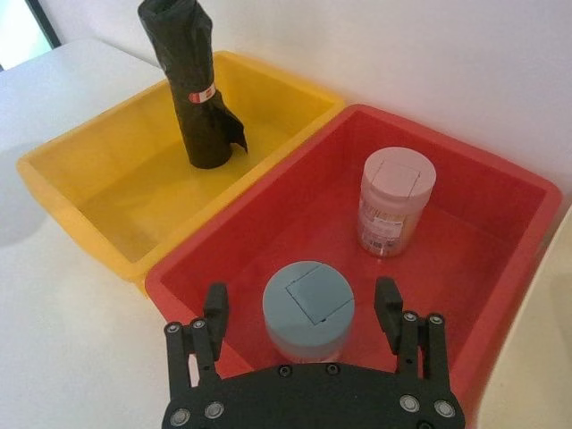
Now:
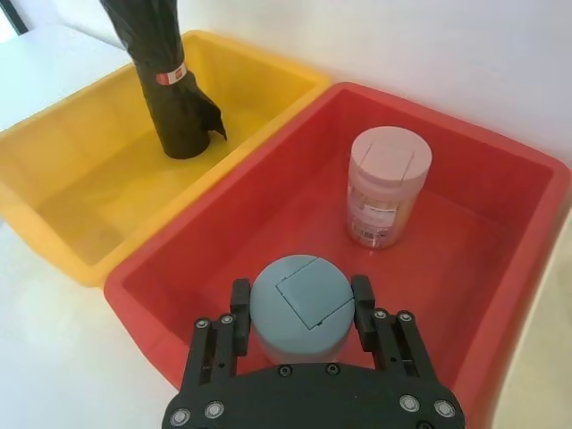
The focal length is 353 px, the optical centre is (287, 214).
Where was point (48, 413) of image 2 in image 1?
[87, 392]
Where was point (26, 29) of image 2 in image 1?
[60, 42]
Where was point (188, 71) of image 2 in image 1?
[216, 91]
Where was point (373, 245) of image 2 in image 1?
[380, 253]
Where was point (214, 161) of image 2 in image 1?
[235, 171]
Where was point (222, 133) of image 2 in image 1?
[244, 146]
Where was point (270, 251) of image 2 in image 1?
[286, 256]
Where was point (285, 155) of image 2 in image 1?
[303, 170]
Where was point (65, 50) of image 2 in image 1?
[98, 63]
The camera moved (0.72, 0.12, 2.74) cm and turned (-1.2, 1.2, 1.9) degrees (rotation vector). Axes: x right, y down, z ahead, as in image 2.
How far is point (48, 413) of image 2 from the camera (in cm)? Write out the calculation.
Match in image 1: (87, 392)
Lens distortion: small
With the camera's turn undone = (87, 392) rotated by (1.2, -1.2, -1.9) degrees = (85, 392)
Parallax in x = 85 - 48 = 37 px
Pixels from centre = 85 - 287 = -202 px
Depth = (focal length * move right - pixels from centre * move ahead) / parallax = (353 * 0.72 - (-202) * 2.74) / 37 = (254.16 - (-553.48)) / 37 = 807.64 / 37 = 21.8 cm
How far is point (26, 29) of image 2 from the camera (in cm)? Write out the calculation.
Match in image 1: (60, 42)
Lens distortion: small
With the camera's turn undone = (60, 42) rotated by (1.2, -1.2, -1.9) degrees = (41, 38)
Parallax in x = 41 - 26 = 15 px
Pixels from centre = 41 - 287 = -246 px
Depth = (focal length * move right - pixels from centre * move ahead) / parallax = (353 * 0.72 - (-246) * 2.74) / 15 = (254.16 - (-674.04)) / 15 = 928.2 / 15 = 61.9 cm
